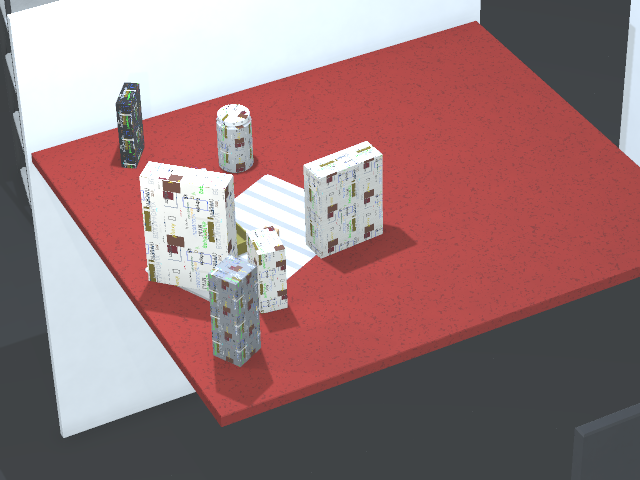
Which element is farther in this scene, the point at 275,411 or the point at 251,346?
the point at 275,411

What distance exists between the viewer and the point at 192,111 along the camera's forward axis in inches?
202.85

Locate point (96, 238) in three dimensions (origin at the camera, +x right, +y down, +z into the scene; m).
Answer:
(-0.508, -0.003, 4.750)

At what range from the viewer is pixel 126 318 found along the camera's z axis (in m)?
5.457

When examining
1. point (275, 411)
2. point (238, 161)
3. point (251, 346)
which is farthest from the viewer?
point (275, 411)

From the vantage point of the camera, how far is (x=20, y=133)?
20.768 ft

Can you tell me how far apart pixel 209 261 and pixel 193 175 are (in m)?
0.206

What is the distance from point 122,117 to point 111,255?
368mm

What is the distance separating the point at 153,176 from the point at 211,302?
318 mm

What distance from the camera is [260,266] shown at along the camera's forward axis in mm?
4445

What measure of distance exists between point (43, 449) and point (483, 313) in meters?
1.556

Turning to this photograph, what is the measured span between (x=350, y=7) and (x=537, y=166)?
2.203 feet

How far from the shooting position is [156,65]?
5057 millimetres

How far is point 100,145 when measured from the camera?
5043mm

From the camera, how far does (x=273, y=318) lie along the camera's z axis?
451.1 centimetres

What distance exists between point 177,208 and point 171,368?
123.5 centimetres

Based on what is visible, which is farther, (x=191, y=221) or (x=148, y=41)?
(x=148, y=41)

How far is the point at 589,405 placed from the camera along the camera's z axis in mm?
5646

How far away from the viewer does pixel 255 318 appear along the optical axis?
4369mm

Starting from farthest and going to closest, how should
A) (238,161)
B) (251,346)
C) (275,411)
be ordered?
1. (275,411)
2. (238,161)
3. (251,346)

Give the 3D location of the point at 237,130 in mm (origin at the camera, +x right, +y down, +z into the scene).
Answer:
(-192, -255, 4862)

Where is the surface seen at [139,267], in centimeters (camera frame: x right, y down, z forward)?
(-40.3, 6.1, 466.2)
